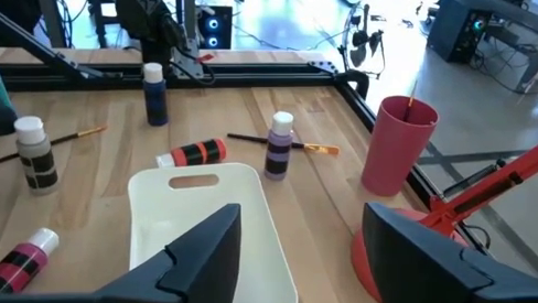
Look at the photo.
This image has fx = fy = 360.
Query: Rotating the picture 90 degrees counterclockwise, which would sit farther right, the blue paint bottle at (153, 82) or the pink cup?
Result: the pink cup
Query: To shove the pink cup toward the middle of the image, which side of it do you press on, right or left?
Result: right
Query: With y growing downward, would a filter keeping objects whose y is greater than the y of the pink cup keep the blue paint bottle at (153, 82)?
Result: no
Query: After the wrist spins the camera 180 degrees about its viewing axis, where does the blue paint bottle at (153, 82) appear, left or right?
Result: right
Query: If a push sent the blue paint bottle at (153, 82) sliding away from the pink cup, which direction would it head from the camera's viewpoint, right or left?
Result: left
